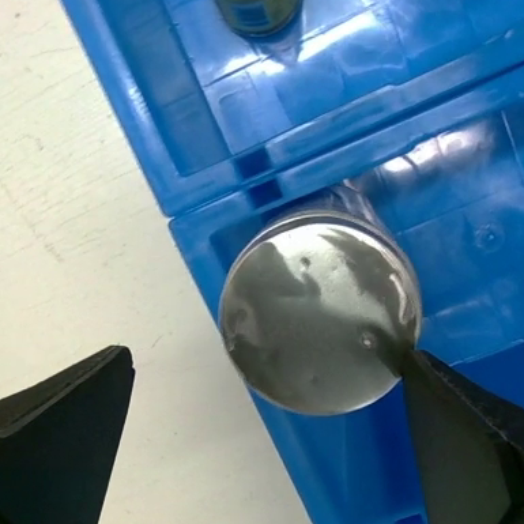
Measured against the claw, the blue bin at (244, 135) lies left.
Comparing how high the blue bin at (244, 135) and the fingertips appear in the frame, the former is higher.
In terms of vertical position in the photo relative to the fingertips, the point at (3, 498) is further down.
